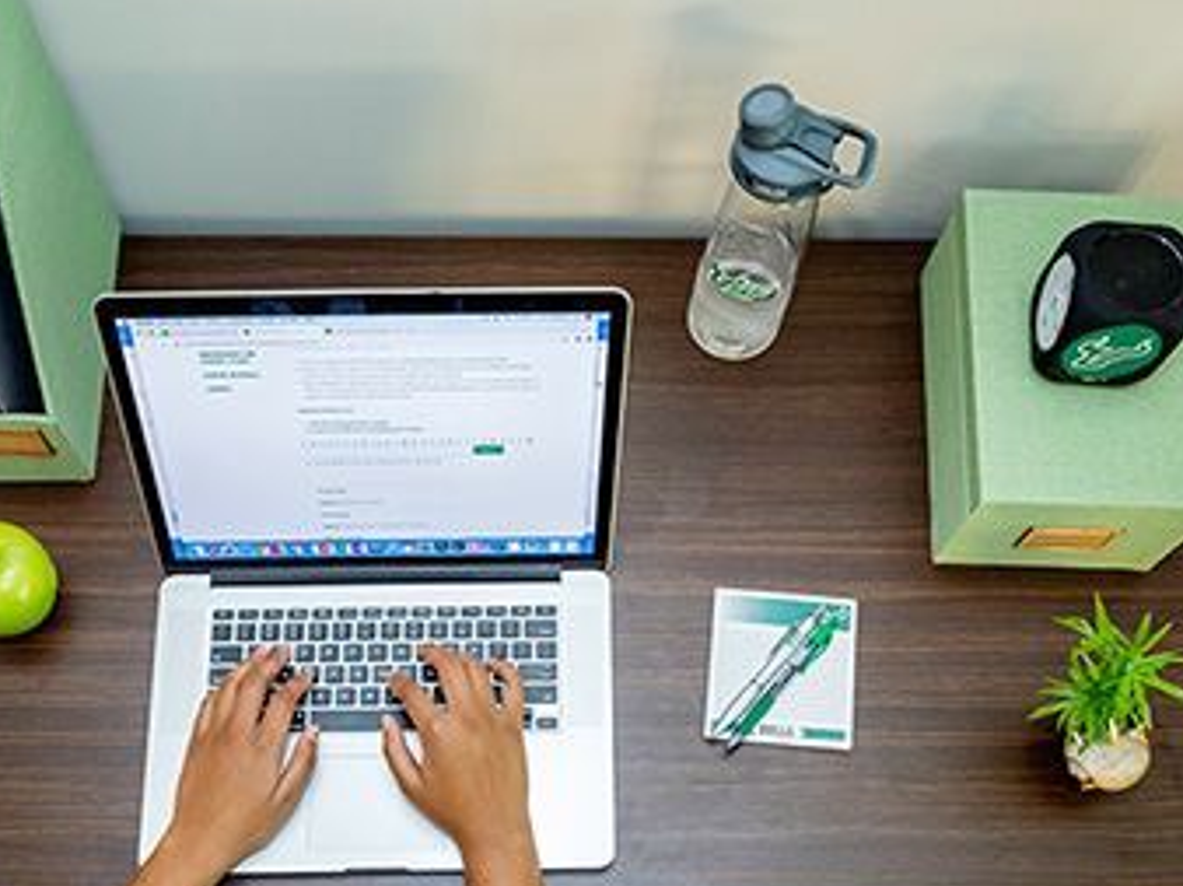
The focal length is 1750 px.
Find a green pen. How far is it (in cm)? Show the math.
Position in the image: (778, 674)
Endpoints: (726, 751), (834, 607)
Span in pixels = √((834 - 726)² + (751 - 607)²) = 180 px
Physical span ≈ 13.3 cm
Depth = focal length · physical span / span in pixels = 1750 · 13.3 / 180 = 129.3 cm
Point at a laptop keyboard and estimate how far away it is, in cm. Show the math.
Position in the image: (390, 649)
Endpoints: (211, 653), (554, 656)
Span in pixels = √((554 - 211)² + (656 - 653)²) = 343 px
Physical span ≈ 25.6 cm
Depth = focal length · physical span / span in pixels = 1750 · 25.6 / 343 = 130.6 cm
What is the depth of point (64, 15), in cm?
129.4
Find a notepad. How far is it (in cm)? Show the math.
Position in the image: (806, 691)
Endpoints: (715, 590), (852, 740)
Span in pixels = √((852 - 715)² + (740 - 590)²) = 203 px
Physical span ≈ 15.2 cm
Depth = focal length · physical span / span in pixels = 1750 · 15.2 / 203 = 131.0 cm
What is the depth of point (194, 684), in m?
1.312
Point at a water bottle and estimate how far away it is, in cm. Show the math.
Position in the image: (768, 218)
Endpoints: (719, 355), (806, 110)
Span in pixels = √((806 - 719)² + (355 - 110)²) = 260 px
Physical span ≈ 20.7 cm
Depth = focal length · physical span / span in pixels = 1750 · 20.7 / 260 = 139.3 cm
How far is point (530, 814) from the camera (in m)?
1.256
